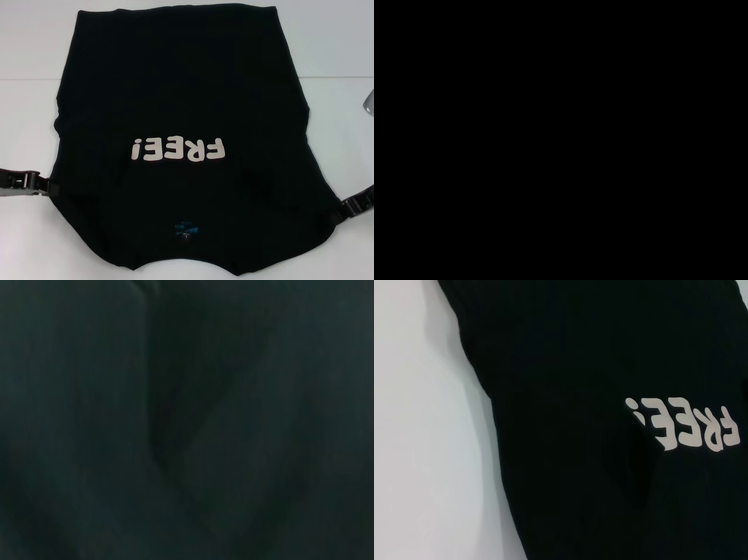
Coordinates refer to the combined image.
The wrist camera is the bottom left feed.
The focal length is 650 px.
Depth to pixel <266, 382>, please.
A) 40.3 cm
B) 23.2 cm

B)

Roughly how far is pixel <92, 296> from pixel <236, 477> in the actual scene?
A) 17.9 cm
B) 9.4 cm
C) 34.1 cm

B)

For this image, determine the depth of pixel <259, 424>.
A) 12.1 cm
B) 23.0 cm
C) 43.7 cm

B)

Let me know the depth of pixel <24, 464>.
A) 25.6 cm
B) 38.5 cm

A)

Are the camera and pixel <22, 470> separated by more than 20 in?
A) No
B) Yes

A)

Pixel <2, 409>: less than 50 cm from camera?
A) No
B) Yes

B)

